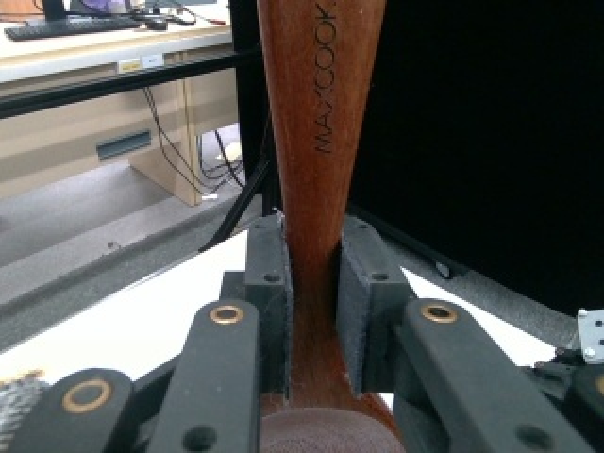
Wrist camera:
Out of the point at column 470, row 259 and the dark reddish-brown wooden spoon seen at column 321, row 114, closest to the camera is the dark reddish-brown wooden spoon seen at column 321, row 114.
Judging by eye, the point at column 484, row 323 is 52.6 cm from the camera.
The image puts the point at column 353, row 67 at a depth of 7.4 cm.
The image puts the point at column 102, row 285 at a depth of 140.7 cm.
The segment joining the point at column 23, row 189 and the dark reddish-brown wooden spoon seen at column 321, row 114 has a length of 152.1 cm.
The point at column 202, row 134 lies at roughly 174.4 cm from the camera.
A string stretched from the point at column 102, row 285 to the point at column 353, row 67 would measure 153.6 cm.
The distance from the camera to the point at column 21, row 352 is 45.2 cm.
